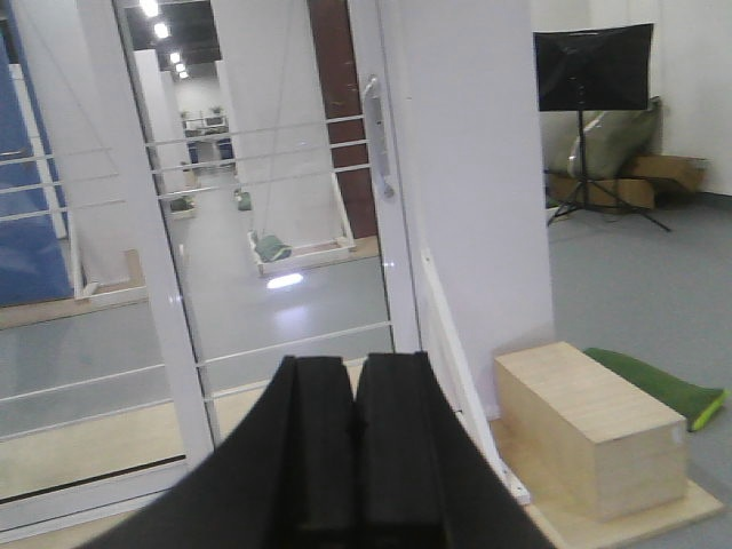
Prompt: Measure the surface at (304, 180) to the white wall panel at (469, 172), straight line. Round it.
Response: 0.5 m

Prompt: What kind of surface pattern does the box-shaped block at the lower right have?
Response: Light wood grain

Prompt: What's the camera depth reading for the surface at (374, 88)? Round it.
Response: 1.4 m

Prompt: What depth does the camera see the door at (286, 172) at? Round it.
Response: 1.4 m

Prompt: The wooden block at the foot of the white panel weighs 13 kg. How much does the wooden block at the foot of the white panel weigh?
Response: The wooden block weighs 13 kg.

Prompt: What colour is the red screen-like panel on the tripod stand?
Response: Black

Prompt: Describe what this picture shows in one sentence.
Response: A black gripper points toward a white-framed glass door with a handle, set beside a white wall panel on a wooden base, with a grey-floored room around it.

Prompt: Give me the depth of the surface at (57, 64). Round it.
Response: 1.3 m

